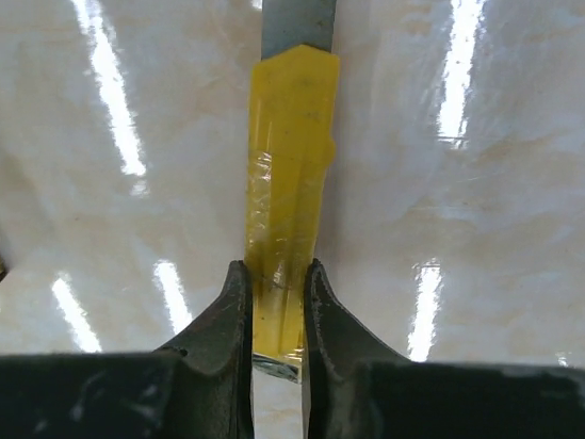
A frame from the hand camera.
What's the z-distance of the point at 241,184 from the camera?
The point at 241,184 sits about 145 millimetres away.
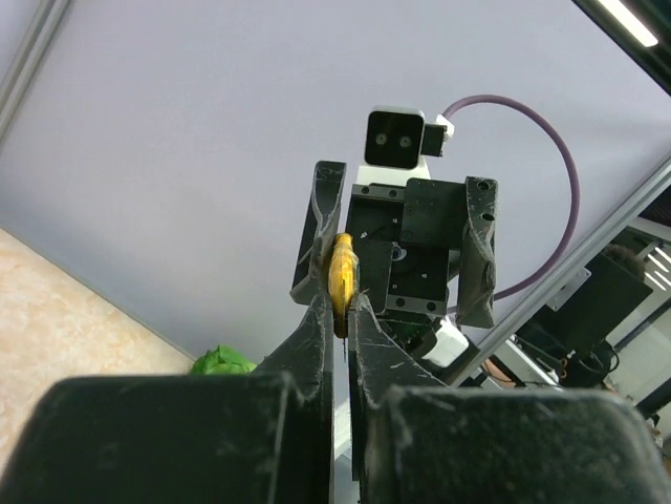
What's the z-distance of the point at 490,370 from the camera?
The point at 490,370 sits about 979 millimetres away.
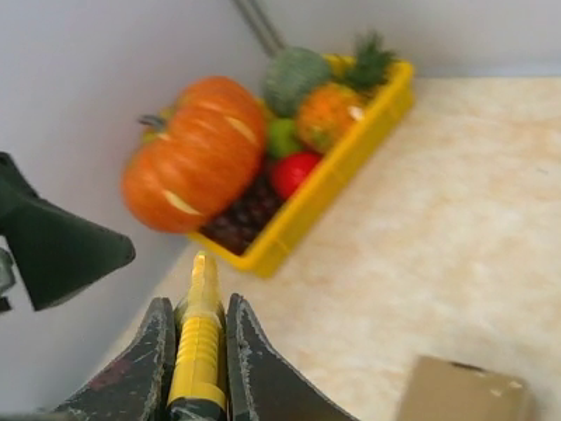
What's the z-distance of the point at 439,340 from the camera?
The point at 439,340 sits about 571 millimetres away.
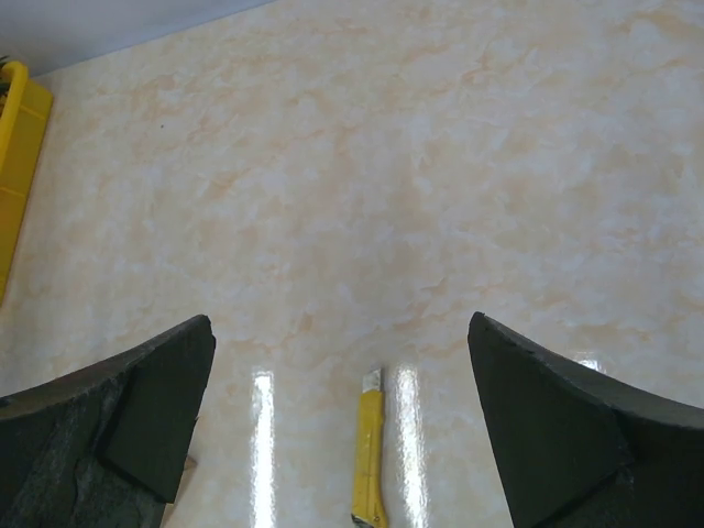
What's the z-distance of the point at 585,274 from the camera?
The point at 585,274 sits about 380 millimetres away.
